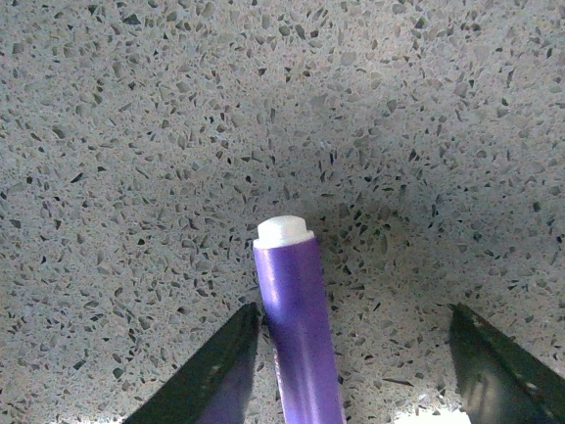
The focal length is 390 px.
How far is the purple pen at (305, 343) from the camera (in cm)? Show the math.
True size ~ 1.3 cm
Opposite edges: (276, 348), (330, 339)
Apparent size = sqrt((330 - 276)**2 + (348 - 339)**2) = 55 px
Depth = focal length * true size / apparent size = 390 * 1.3 / 55 = 9.2 cm
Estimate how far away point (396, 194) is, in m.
0.099
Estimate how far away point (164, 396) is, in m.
0.067
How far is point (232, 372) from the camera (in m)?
0.079
